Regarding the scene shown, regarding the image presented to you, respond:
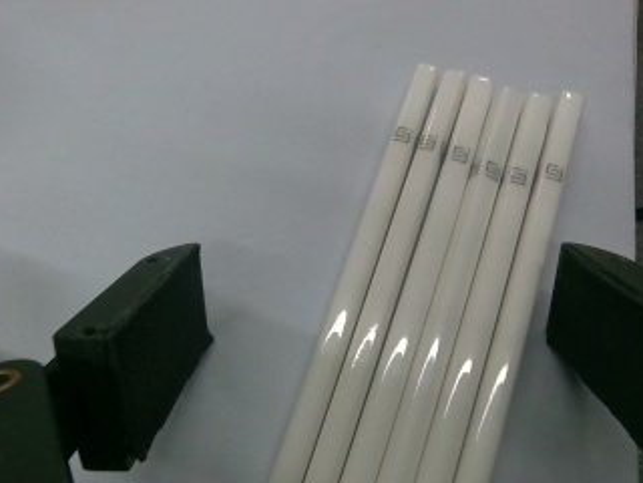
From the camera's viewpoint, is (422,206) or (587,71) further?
(587,71)

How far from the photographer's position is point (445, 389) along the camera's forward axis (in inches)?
3.54

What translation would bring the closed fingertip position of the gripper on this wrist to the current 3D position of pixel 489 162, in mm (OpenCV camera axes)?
(30, -27, 1)

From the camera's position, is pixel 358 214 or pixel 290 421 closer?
pixel 290 421

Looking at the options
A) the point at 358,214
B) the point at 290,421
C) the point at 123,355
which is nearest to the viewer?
the point at 123,355

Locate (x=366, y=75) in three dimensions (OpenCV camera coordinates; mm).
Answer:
(15, -53, 138)

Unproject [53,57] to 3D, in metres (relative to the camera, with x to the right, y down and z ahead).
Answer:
(-0.089, -0.061, 0.148)

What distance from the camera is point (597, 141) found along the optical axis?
123mm

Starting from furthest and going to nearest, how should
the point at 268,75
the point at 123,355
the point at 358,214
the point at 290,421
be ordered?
the point at 268,75, the point at 358,214, the point at 290,421, the point at 123,355

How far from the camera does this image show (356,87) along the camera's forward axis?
0.446 feet

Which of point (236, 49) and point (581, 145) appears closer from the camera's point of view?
point (581, 145)

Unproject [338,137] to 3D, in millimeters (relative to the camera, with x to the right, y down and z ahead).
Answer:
(5, -30, 127)

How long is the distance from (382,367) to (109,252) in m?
0.07

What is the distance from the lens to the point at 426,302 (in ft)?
0.32

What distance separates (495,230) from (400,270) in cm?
2.6

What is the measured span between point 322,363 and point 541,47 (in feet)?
0.41

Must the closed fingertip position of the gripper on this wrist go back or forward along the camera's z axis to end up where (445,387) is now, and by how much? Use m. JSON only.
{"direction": "back", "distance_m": 0.022}

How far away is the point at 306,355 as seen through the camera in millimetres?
100

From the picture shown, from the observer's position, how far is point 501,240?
10.4 centimetres

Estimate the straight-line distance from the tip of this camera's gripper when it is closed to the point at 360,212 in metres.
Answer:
0.01

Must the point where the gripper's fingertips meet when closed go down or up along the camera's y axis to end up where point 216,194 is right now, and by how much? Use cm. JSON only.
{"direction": "up", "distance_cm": 1.9}

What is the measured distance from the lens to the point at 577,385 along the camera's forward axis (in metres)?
0.09

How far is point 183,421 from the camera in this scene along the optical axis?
3.71 inches

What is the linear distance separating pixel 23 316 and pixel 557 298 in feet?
0.40

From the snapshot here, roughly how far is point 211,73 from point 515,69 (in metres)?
0.10

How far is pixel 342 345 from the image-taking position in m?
0.10

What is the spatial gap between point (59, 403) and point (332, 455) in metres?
0.05
